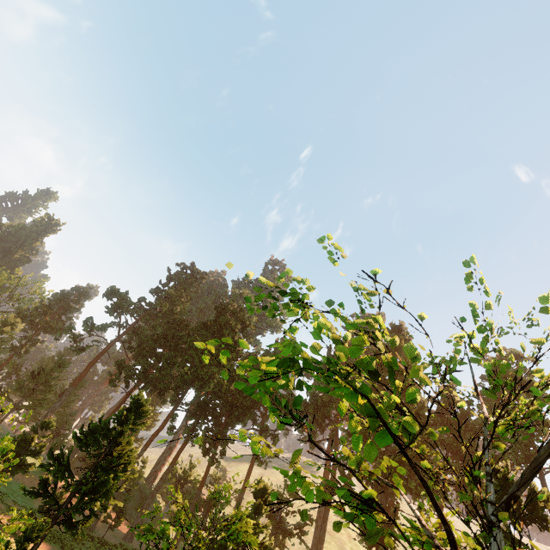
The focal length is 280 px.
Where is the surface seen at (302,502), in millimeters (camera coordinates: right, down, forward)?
(5672, 46158, 55844)

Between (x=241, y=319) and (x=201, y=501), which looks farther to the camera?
(x=241, y=319)

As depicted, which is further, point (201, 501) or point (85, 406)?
point (85, 406)

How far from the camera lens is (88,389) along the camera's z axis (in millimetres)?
69500

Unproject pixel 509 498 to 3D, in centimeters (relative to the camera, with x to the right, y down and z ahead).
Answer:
(468, 445, 549)

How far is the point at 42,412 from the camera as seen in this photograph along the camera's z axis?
49688 millimetres

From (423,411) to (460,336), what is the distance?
29.2 m

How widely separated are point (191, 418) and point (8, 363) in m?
34.7

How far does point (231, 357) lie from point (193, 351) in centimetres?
538

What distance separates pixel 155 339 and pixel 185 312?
29.4ft

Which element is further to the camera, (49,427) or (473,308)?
(49,427)

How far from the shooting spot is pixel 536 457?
5.49 metres

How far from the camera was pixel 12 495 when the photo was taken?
85.3 ft

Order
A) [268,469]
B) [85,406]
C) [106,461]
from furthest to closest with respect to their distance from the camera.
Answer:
[268,469] > [85,406] > [106,461]

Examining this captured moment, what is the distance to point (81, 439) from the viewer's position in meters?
15.0

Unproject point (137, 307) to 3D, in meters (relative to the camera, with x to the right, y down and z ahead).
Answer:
(-24.58, 5.74, 49.00)

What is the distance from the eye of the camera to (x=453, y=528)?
316 inches

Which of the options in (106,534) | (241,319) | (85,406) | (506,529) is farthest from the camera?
(85,406)

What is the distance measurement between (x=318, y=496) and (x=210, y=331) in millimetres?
37150

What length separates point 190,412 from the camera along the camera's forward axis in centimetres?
3600

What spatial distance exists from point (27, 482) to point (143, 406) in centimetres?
2655

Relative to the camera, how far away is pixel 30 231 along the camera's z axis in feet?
245

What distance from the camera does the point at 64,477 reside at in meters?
13.4
